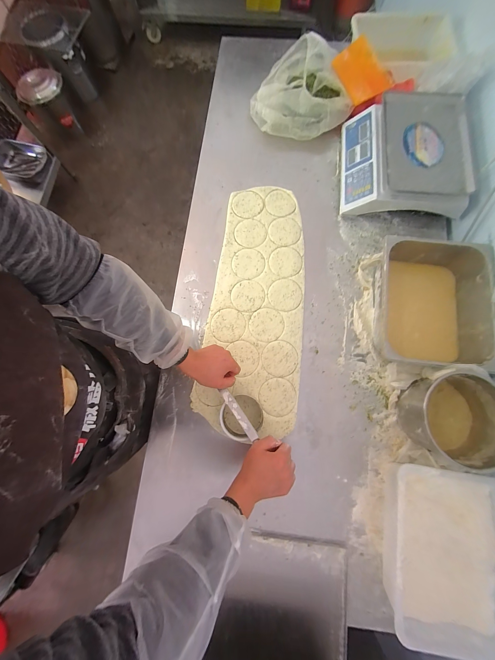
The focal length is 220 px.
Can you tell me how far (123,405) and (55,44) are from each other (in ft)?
8.692

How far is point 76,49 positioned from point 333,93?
2.124m

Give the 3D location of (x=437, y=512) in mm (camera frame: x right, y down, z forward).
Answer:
(429, 412, 507)

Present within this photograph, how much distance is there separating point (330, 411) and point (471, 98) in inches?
40.55

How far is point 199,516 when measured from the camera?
36.8 cm

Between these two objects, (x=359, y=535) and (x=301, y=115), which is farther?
(x=301, y=115)

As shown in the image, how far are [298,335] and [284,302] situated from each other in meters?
0.105

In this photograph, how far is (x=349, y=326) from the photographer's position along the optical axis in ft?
2.092

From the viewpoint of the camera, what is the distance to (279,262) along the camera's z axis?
2.201 feet

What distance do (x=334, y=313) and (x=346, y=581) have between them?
641 millimetres

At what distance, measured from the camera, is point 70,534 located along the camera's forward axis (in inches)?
49.29

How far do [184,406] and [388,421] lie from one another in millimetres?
535

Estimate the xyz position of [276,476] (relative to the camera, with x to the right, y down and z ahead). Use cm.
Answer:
(5.8, 29.3, 45.0)

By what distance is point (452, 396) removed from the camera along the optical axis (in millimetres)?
568

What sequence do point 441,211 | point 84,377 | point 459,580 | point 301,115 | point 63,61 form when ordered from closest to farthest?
point 84,377 < point 459,580 < point 441,211 < point 301,115 < point 63,61

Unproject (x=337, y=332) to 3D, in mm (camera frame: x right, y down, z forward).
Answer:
(252, 7, 634)

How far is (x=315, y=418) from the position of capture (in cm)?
59.1

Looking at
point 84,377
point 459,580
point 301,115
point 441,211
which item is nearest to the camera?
point 84,377

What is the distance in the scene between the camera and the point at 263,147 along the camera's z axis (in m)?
0.784

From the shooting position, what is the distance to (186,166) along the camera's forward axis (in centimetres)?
156.3

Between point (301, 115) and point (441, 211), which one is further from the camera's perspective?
point (301, 115)

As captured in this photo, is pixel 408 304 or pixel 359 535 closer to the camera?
pixel 359 535

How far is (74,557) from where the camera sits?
1180 millimetres
